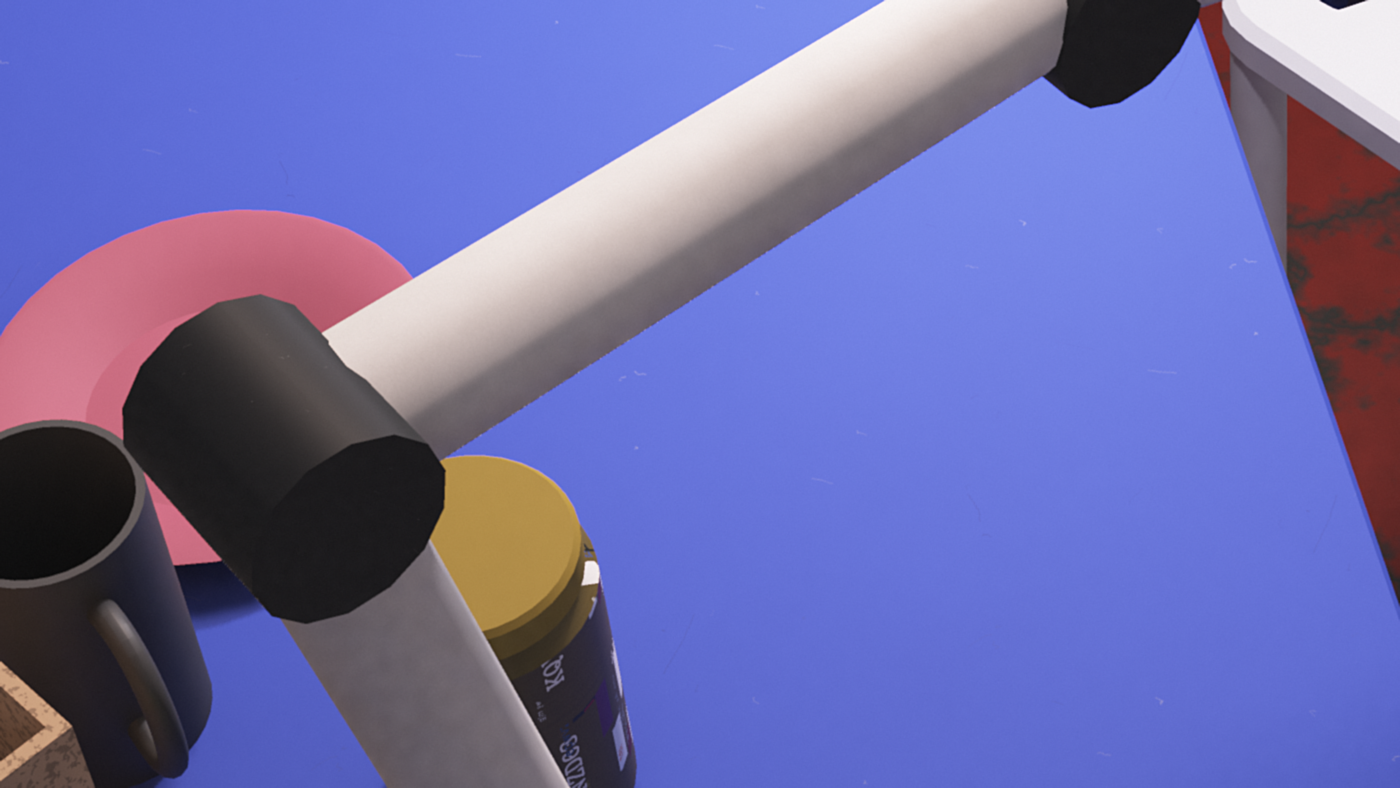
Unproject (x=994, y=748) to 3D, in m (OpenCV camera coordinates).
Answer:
(0.095, 0.115, 1.317)

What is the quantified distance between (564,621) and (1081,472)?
0.237 metres

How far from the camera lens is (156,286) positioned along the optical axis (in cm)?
147.9

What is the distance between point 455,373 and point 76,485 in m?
0.396

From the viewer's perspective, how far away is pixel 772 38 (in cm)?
154.5

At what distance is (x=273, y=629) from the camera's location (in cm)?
138.1

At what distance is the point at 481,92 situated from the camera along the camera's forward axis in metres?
1.542

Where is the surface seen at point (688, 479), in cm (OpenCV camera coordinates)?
(-0.4, 3.0, 140.5)

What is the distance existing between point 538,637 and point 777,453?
0.685 ft

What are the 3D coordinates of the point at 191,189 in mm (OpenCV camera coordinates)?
(-190, -77, 1524)

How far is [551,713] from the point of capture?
1.243m

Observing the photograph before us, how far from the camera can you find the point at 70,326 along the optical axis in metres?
1.467

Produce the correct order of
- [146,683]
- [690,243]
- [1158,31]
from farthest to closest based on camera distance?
[146,683]
[1158,31]
[690,243]

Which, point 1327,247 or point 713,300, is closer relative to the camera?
point 713,300

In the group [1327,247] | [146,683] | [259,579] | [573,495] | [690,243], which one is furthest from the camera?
[1327,247]

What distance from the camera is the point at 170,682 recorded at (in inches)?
52.16

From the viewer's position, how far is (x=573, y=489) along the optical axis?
1.408 m

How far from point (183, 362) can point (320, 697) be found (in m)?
0.436

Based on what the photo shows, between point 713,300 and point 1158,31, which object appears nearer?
point 1158,31

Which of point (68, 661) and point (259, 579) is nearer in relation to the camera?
point (259, 579)

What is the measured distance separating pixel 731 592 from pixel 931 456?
8.8cm

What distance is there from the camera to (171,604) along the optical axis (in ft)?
4.307

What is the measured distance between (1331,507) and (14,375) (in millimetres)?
466
